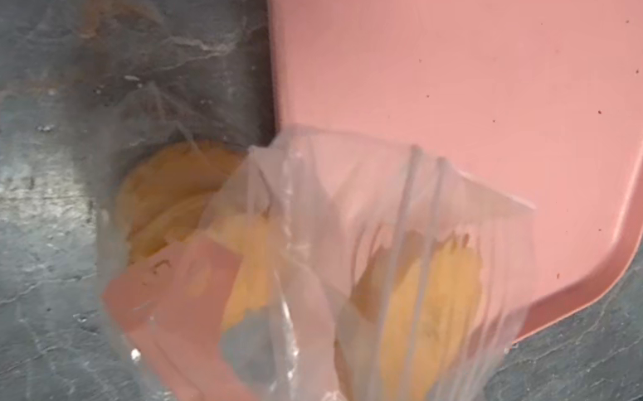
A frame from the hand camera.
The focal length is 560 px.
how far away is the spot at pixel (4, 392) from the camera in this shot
Around 19.1 centimeters
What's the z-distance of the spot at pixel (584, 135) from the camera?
Around 25.9 centimeters
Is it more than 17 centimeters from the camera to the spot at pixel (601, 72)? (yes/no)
Yes
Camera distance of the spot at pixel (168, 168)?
Around 17.3 centimeters
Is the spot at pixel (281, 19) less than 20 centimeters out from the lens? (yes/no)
Yes
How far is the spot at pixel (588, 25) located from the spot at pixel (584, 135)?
Around 5.4 centimeters
